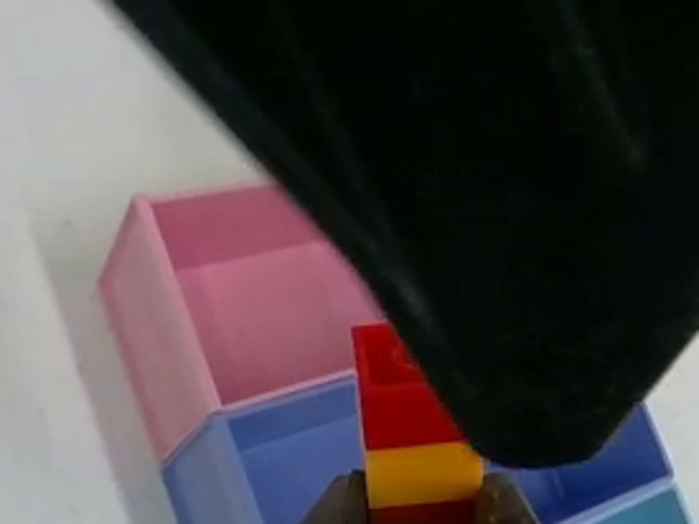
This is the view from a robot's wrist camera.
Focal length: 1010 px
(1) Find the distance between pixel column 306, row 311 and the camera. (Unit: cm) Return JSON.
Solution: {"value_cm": 41}
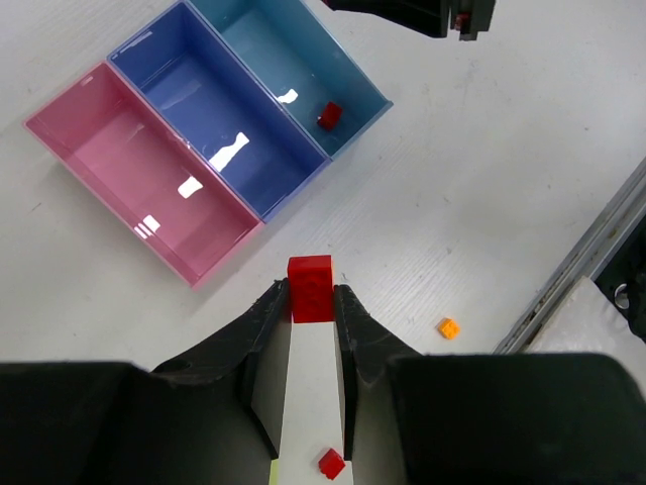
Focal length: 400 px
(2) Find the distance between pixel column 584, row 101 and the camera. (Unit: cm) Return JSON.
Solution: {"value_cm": 47}
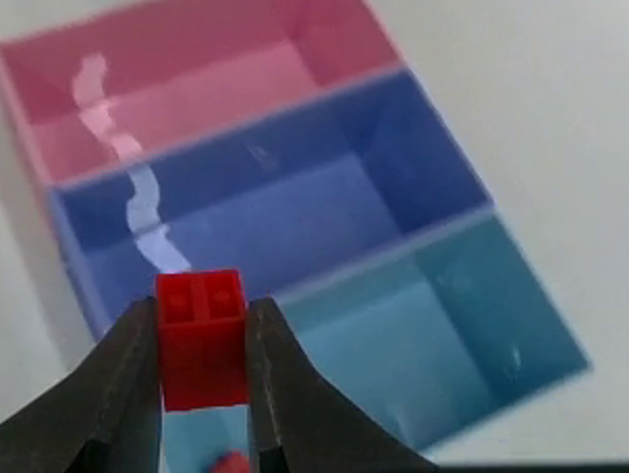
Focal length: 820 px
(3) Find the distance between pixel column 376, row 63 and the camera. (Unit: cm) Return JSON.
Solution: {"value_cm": 38}
